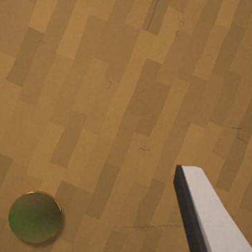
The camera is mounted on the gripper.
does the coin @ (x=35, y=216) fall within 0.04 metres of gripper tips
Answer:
No.
